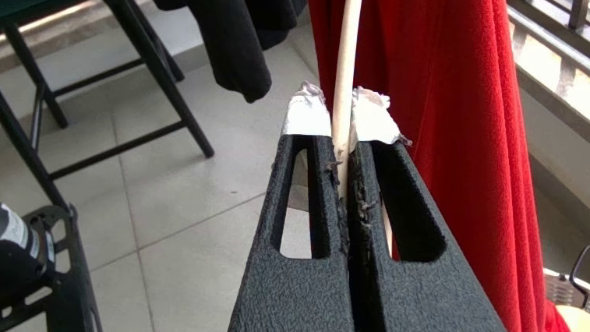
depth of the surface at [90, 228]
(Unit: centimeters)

130.4 cm.

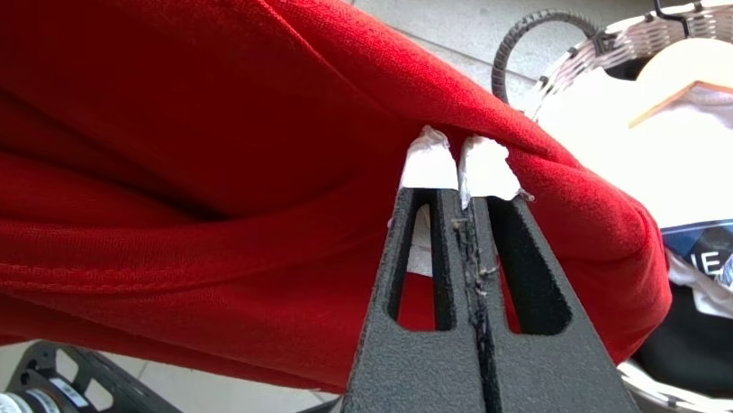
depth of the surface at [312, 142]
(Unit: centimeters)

13.9 cm.

